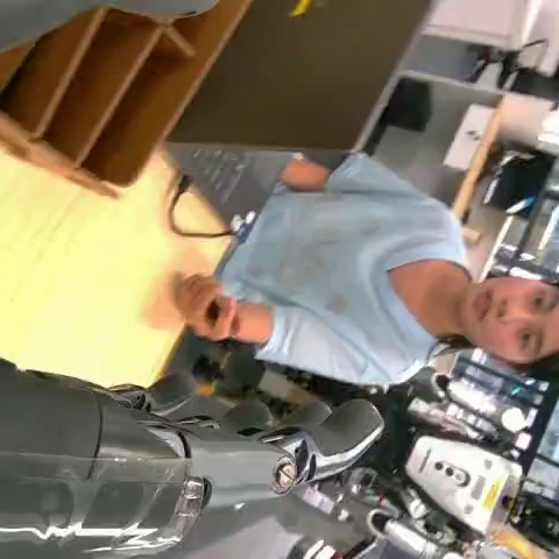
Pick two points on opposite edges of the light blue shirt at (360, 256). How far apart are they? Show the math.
Actual span ≈ 43.5 cm
Edges: (291, 366), (407, 183)
Span in the image = √((407 - 291)² + (366 - 183)²) = 217 px
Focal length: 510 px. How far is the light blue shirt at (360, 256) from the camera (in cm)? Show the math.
Depth = focal length · actual span / span in the image = 510 · 43.5 / 217 = 102.2 cm
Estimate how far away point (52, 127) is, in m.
0.297
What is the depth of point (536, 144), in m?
2.527
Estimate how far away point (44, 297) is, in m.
0.460
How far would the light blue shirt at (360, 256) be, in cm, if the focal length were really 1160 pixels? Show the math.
Depth = focal length · actual span / span in the image = 1160 · 43.5 / 217 = 232.5 cm
